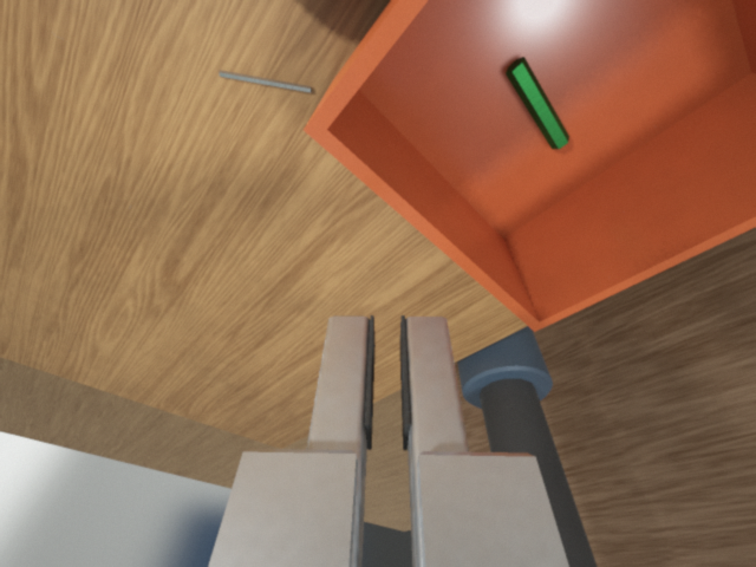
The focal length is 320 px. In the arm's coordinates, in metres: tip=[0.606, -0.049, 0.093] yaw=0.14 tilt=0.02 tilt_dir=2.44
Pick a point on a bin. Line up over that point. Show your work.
Bin: at (496, 170)
Going straight down, the gripper lands at: (390, 162)
Offset right in the image ≈ 0.063 m
Offset up in the image ≈ -0.004 m
Image right, in the arm's axes = (cos(yaw), sin(yaw)) = (cos(0.14), sin(0.14)) = (0.990, 0.140)
Image up, in the arm's axes = (-sin(yaw), cos(yaw)) = (-0.140, 0.990)
Move = offset right * image right + offset up * image up = 0.063 * (0.990, 0.140) + (-0.004) * (-0.140, 0.990) = (0.063, 0.005) m
New position = tip + move = (0.606, -0.049) + (0.063, 0.005) = (0.669, -0.044) m
Distance to move = sqrt(0.063^2 + 0.005^2) = 0.063 m
Lined up before the move (within 0.02 m)? 0.063 >= 0.02, so no
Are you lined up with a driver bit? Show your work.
Driver bit: at (265, 82)
Going straight down, the gripper lands at: (390, 162)
Offset right in the image ≈ -0.065 m
Offset up in the image ≈ 0.043 m
Image right, in the arm's axes = (cos(yaw), sin(yaw)) = (cos(0.14), sin(0.14)) = (0.990, 0.140)
Image up, in the arm's axes = (-sin(yaw), cos(yaw)) = (-0.140, 0.990)
Move = offset right * image right + offset up * image up = -0.065 * (0.990, 0.140) + 0.043 * (-0.140, 0.990) = (-0.070, 0.033) m
New position = tip + move = (0.606, -0.049) + (-0.070, 0.033) = (0.536, -0.016) m
Distance to move = sqrt((-0.070)^2 + 0.033^2) = 0.077 m
Lined up (within 0.02 m)? 0.077 >= 0.02, so no
